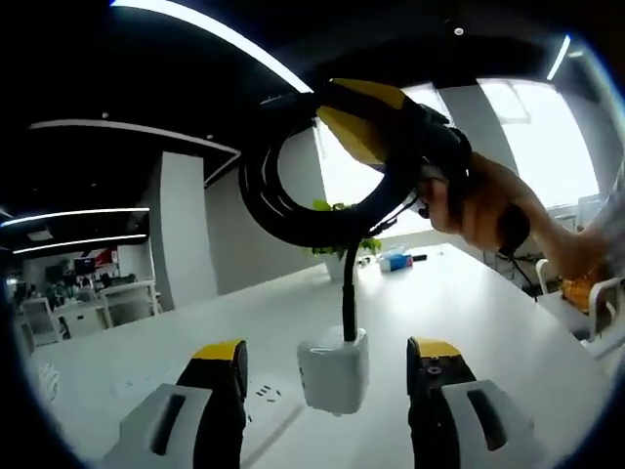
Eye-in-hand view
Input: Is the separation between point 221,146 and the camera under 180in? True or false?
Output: True.
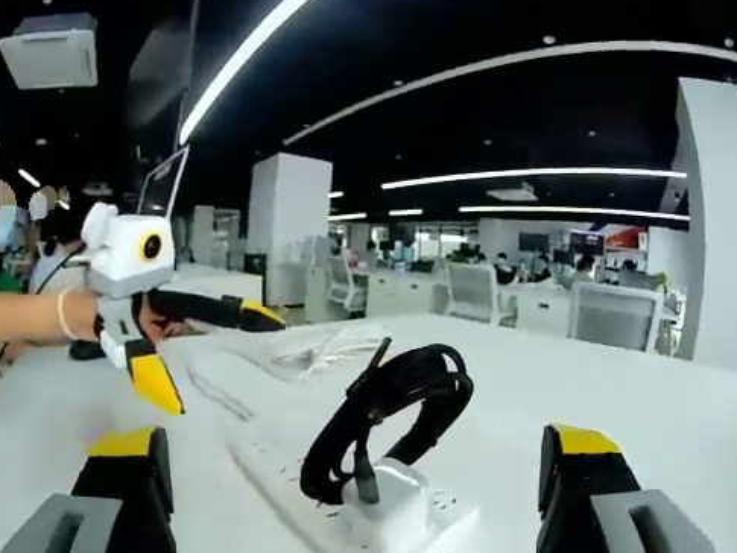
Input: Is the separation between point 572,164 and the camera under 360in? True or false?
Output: True.
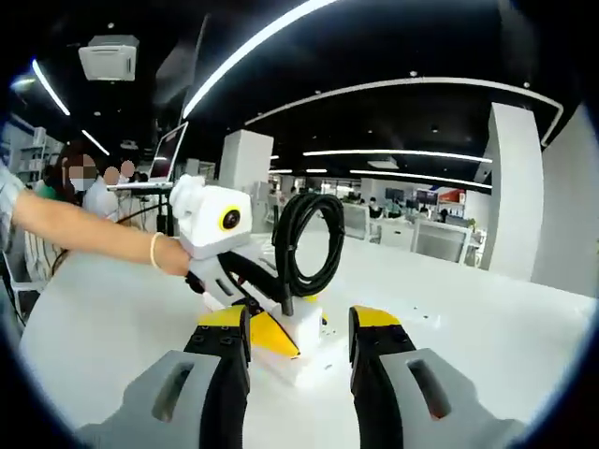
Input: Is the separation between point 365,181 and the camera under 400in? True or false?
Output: True.
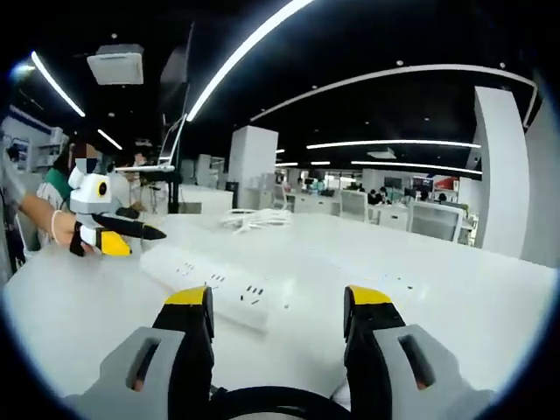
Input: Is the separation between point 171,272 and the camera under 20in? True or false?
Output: True.
